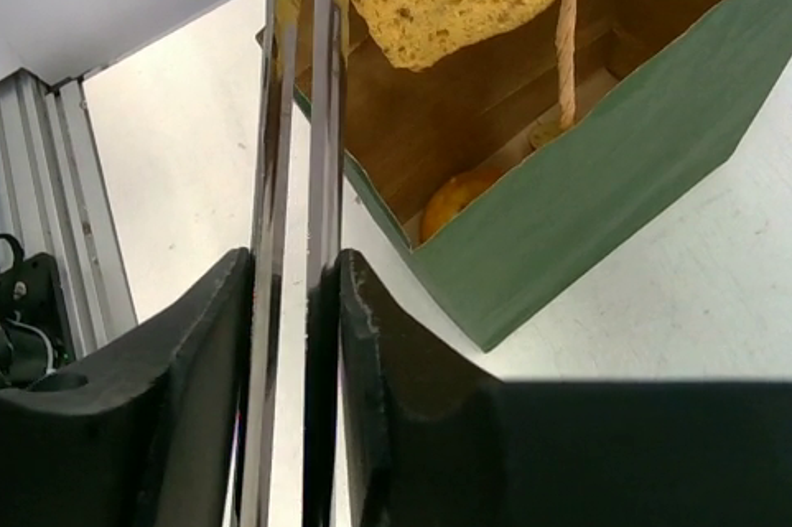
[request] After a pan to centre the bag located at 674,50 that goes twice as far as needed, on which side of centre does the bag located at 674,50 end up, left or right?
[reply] left
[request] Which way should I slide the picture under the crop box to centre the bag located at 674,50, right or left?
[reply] left
